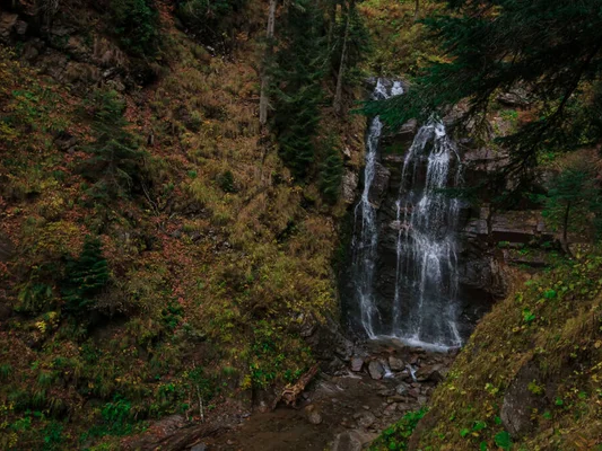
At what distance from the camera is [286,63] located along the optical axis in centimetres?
1713

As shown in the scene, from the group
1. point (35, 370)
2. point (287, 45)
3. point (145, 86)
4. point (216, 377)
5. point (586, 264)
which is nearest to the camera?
point (586, 264)

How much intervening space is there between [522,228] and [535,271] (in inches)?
80.1

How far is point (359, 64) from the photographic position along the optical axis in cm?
2470

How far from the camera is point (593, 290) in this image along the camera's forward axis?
453cm

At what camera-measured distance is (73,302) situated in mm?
8905

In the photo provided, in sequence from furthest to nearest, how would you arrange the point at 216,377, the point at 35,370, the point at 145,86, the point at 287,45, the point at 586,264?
the point at 287,45, the point at 145,86, the point at 216,377, the point at 35,370, the point at 586,264

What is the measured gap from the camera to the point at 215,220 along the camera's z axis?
43.1ft

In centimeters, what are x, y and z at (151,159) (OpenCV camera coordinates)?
(-551, -245, 1299)

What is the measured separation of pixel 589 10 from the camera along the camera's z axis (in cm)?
331

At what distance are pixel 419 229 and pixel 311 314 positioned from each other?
8011mm

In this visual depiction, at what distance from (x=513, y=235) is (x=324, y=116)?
11.2 m

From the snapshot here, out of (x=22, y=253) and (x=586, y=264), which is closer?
(x=586, y=264)

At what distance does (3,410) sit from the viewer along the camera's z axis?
738cm

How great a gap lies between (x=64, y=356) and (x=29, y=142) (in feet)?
21.6

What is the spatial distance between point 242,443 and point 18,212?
8.43 metres

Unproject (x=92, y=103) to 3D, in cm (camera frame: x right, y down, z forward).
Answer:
(-748, -440, 1265)

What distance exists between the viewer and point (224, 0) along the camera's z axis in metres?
18.4

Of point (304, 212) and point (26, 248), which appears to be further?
point (304, 212)

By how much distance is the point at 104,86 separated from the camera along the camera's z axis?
1321 centimetres

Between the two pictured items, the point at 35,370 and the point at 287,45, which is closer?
the point at 35,370

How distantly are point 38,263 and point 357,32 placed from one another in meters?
17.9

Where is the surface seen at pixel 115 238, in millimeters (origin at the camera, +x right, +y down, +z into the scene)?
(-5590, 393, 10644)
